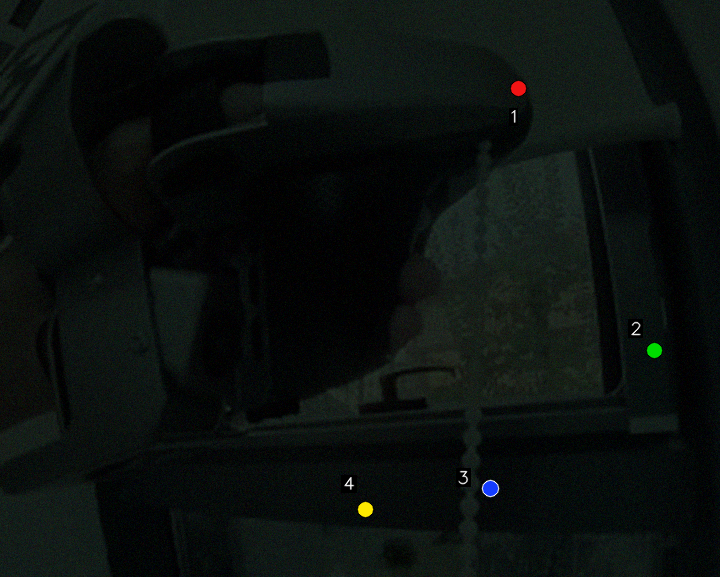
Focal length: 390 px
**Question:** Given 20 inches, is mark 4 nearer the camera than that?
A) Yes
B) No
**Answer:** A

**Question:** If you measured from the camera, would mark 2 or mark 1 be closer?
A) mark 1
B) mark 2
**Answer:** A

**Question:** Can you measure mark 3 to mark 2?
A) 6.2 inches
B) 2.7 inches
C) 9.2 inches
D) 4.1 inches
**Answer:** A

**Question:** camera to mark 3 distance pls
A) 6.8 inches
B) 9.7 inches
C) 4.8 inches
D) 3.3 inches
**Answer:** B

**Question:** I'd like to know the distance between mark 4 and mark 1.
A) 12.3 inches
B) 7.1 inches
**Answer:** A

